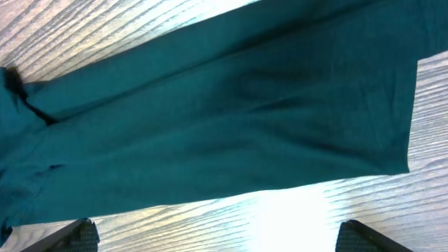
Distance from the fingertips to the garment at [257, 103]: 0.192 meters.
